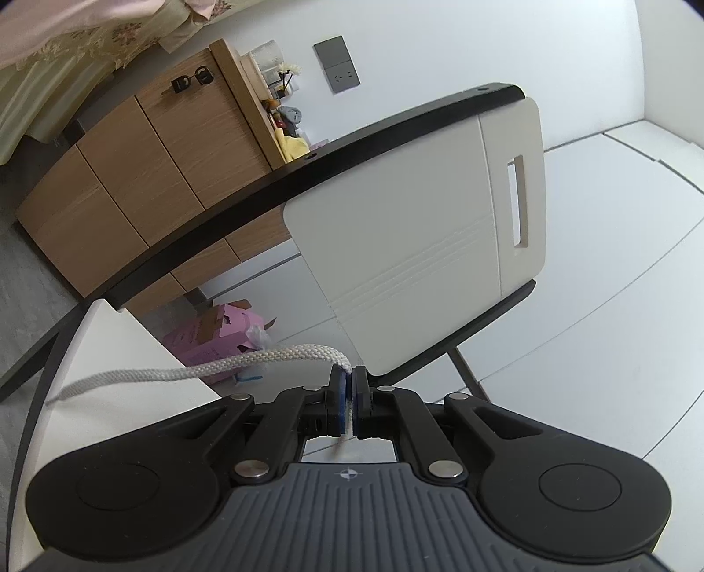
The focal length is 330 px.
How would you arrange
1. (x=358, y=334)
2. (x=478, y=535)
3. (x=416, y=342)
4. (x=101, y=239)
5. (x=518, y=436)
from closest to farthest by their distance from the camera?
1. (x=478, y=535)
2. (x=518, y=436)
3. (x=358, y=334)
4. (x=416, y=342)
5. (x=101, y=239)

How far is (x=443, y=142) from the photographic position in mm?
303

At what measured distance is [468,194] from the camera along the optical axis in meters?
0.352

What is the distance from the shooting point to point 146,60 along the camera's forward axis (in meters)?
0.619

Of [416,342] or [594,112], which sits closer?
[416,342]

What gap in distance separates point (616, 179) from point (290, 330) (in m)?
1.322

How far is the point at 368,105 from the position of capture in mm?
900

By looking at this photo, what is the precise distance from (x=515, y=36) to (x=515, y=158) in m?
0.963

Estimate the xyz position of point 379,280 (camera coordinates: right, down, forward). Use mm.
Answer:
(36, -17, 374)

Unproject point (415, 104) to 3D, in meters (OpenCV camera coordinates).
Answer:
(0.219, -0.616, 0.926)

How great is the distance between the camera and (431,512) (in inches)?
1.86

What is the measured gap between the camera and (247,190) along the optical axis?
0.895 ft

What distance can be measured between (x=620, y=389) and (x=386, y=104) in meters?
1.006

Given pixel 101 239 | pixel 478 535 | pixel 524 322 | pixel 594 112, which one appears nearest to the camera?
pixel 478 535

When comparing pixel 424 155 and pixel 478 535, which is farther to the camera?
pixel 424 155

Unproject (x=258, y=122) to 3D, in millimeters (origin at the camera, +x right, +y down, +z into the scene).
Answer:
(-148, -286, 481)

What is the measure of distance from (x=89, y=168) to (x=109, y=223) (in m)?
0.121

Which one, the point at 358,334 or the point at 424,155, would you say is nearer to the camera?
the point at 424,155

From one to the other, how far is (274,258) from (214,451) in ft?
3.806

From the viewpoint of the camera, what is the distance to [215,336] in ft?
2.646

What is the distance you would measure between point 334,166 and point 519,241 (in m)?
0.335

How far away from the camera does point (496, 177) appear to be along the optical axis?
1.155 ft

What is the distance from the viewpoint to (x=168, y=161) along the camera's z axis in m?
0.479
